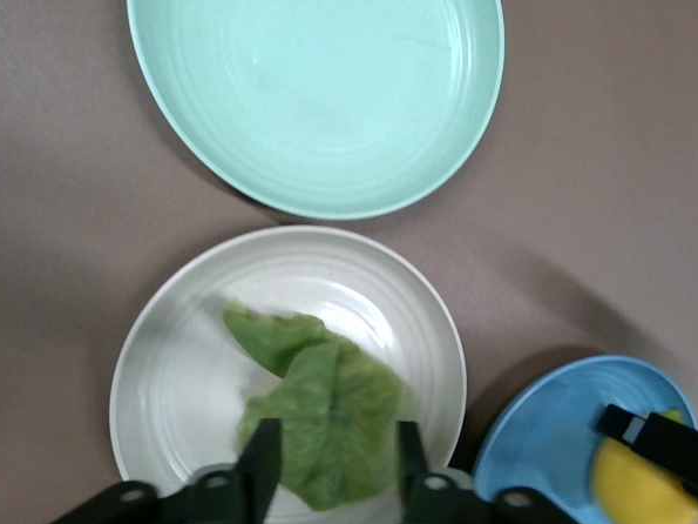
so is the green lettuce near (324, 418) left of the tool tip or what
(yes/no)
Yes
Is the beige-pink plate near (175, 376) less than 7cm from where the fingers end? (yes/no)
No
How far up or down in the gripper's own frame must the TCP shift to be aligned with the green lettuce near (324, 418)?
Down 2.2cm
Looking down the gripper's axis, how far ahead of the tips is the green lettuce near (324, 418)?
Roughly 9.7cm
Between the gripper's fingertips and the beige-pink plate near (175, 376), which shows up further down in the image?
The gripper's fingertips
